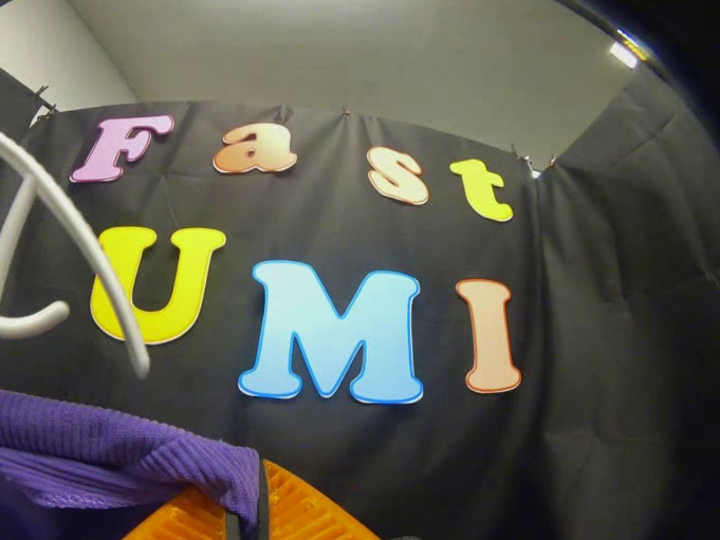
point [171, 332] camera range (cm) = 56
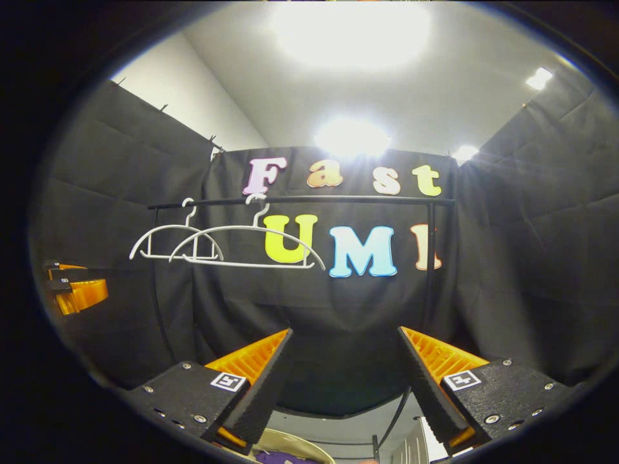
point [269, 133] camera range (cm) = 305
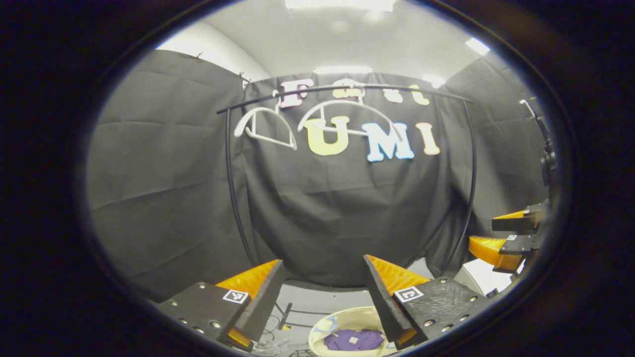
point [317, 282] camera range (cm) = 107
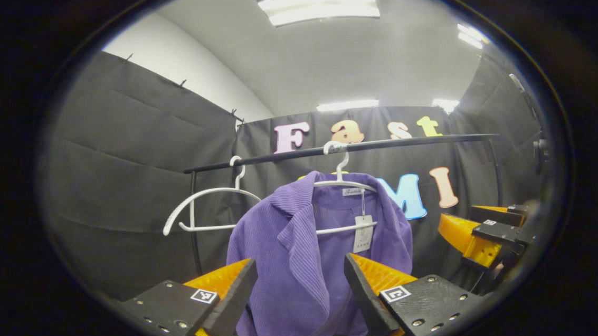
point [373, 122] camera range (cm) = 113
